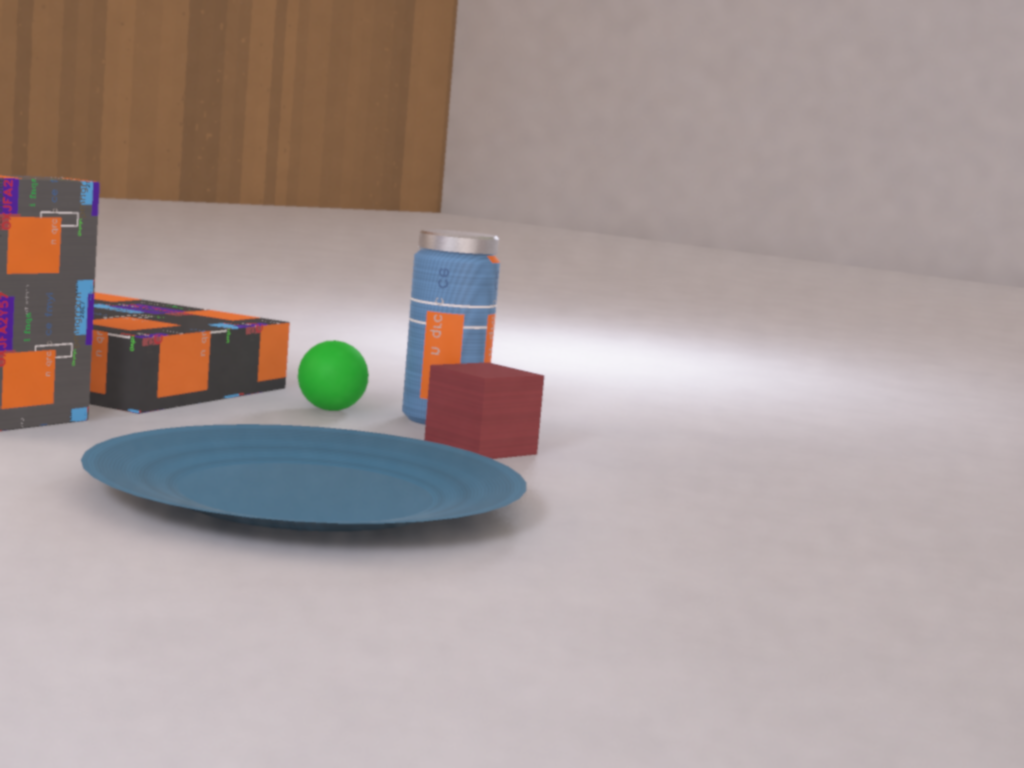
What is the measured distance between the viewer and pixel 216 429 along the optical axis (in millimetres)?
1006

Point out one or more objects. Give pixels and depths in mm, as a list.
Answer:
- plate [303,475]: 952 mm
- jar [449,308]: 1162 mm

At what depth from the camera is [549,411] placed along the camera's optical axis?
4.268ft

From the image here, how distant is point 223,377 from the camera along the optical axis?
121.2 centimetres

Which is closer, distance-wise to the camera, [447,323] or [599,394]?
[447,323]

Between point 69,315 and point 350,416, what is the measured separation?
24.0 centimetres

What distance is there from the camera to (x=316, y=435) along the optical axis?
1.025m

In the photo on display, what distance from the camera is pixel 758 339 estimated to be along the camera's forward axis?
6.661 ft

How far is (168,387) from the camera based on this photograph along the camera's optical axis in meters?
1.151

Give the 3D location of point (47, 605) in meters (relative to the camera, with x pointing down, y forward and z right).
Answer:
(0.098, 0.668, -0.206)

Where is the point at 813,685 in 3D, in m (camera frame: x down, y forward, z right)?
(0.131, 0.654, 0.131)

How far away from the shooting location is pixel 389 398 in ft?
4.244

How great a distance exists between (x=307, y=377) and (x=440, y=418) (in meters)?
0.146

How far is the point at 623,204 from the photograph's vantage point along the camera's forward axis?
4.611 meters

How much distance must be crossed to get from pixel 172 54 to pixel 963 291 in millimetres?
2246

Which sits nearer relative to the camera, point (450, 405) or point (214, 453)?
point (214, 453)

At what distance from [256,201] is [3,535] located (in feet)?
12.605

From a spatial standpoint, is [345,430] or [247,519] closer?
[247,519]
